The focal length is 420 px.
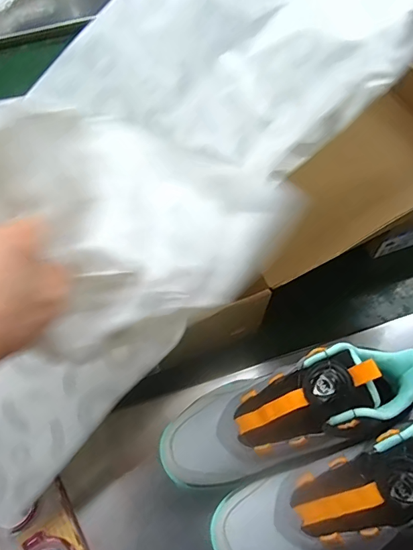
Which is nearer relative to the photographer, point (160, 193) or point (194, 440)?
point (160, 193)

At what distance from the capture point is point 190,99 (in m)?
0.439

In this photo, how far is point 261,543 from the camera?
0.351 meters

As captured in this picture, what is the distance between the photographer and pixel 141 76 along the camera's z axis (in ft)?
1.401

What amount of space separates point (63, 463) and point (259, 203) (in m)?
0.301

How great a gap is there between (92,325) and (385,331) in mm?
394

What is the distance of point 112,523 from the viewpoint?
1.829 feet

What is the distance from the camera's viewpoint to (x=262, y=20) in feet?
1.443

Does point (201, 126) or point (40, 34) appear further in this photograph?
point (40, 34)

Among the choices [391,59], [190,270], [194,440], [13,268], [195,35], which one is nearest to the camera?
[13,268]

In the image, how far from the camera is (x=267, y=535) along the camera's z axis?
1.160 feet

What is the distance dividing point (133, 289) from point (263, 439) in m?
0.196

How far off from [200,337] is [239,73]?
295 mm

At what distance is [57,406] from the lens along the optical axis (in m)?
0.389

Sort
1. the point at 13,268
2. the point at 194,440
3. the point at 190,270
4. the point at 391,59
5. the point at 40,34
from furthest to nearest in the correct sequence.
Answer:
the point at 40,34 → the point at 194,440 → the point at 391,59 → the point at 190,270 → the point at 13,268

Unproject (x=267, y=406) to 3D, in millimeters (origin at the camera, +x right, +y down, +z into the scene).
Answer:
(56, 121, 382)

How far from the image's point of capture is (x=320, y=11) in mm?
428

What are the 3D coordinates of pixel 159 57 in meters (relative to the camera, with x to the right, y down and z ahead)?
(-0.048, -0.219, 0.433)

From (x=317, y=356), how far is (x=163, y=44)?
342mm

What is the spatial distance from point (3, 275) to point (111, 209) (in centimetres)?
11.0

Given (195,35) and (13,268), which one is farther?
(195,35)

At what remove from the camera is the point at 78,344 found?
0.928ft

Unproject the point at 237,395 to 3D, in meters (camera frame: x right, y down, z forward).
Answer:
(0.031, 0.121, 0.413)
